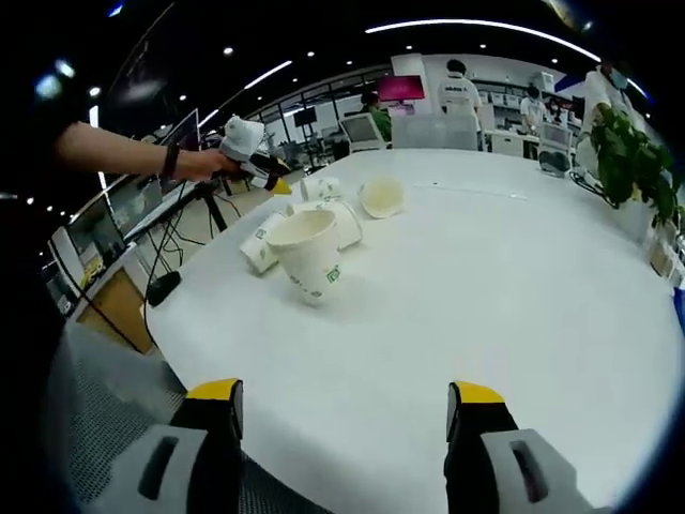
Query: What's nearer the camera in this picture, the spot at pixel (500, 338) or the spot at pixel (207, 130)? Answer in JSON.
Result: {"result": "spot at pixel (500, 338)"}
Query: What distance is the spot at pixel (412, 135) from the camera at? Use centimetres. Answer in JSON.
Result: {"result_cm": 94.8}
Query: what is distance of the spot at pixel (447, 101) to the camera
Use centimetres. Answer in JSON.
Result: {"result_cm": 154.4}
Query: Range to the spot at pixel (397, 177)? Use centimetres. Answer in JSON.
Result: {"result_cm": 59.3}
